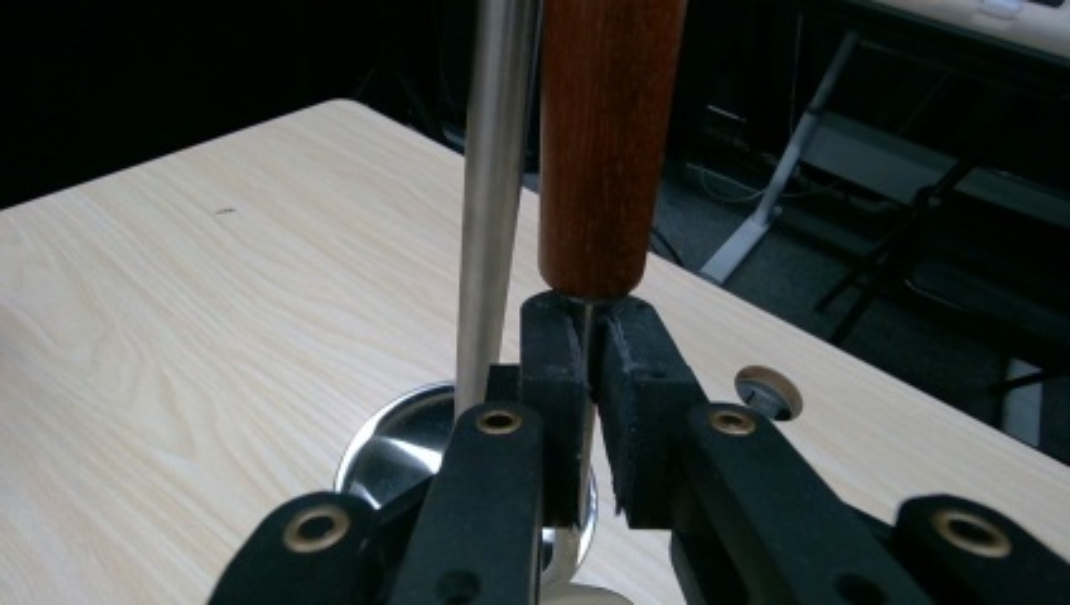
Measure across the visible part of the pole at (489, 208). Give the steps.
True size ≈ 1.8 cm
Edges: (461, 206), (517, 211)
Size in the image = √((517 − 461)² + (211 − 206)²) = 56 px
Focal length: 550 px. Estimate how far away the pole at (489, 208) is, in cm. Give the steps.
Depth = focal length × true size / size in the image = 550 × 1.8 / 56 = 17.7 cm
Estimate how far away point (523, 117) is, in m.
0.156
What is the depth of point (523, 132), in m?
0.159
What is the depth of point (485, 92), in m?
0.150
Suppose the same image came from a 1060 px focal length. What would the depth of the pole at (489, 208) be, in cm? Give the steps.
Depth = focal length × true size / size in the image = 1060 × 1.8 / 56 = 34.1 cm
